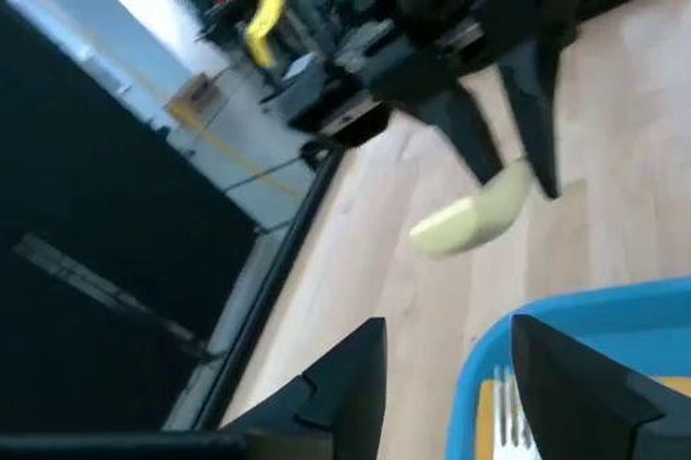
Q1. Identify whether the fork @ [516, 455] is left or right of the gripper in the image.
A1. right

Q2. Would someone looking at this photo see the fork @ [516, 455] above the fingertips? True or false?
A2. False

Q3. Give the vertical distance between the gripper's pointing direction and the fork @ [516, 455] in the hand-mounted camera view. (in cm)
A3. down: 13.3

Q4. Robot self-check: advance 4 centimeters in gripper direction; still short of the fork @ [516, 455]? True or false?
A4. True

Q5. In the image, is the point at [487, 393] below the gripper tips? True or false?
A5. True

